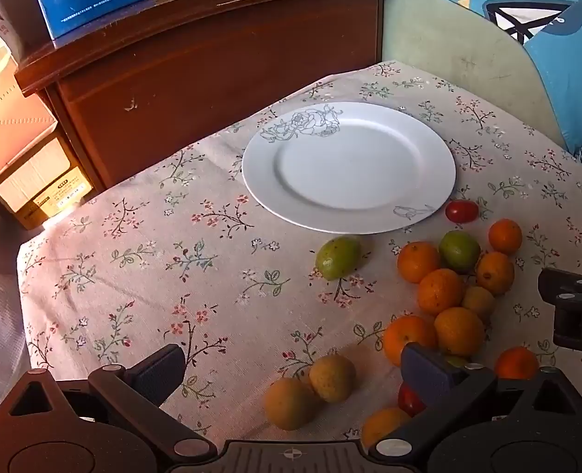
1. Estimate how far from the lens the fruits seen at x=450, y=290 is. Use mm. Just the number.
204
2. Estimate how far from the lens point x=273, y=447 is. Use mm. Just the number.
58
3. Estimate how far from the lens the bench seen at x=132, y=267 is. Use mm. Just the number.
272
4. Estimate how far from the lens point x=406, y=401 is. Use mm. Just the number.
175
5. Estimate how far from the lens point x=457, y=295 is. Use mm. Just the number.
204
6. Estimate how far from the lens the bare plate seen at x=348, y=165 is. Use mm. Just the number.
326
